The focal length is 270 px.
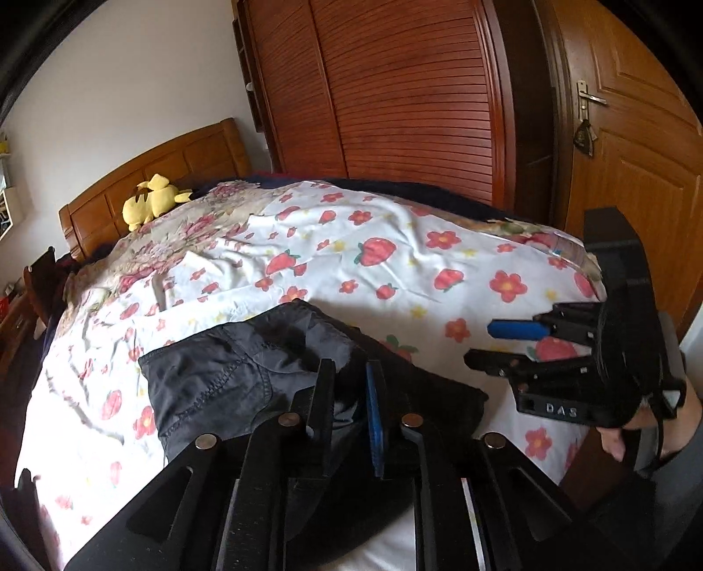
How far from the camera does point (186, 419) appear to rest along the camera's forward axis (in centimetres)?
17.5

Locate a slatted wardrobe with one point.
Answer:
(396, 97)

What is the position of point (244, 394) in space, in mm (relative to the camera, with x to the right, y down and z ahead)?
(-77, 76, 186)

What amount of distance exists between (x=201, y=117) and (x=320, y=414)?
1.93 meters

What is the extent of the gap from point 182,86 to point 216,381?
192.4cm

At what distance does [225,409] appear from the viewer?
0.18m

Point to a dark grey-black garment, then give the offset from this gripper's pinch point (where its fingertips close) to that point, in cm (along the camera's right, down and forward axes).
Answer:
(229, 374), offset (-9.4, 2.9, 6.8)

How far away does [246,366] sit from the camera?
0.20 metres

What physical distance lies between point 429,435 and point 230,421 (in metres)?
0.16

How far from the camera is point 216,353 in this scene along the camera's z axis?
0.714 feet

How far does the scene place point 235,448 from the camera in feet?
0.22

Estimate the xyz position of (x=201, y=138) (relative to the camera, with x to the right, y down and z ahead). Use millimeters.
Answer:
(-910, -966, 1333)

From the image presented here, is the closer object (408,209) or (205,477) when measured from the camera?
(205,477)

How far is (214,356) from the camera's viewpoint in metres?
0.21

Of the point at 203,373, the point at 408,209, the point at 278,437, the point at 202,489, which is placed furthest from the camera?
the point at 408,209

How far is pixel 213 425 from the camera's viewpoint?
0.557ft

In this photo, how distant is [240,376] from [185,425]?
0.213 ft

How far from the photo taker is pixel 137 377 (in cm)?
30.9

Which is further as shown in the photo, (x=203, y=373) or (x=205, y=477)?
(x=203, y=373)
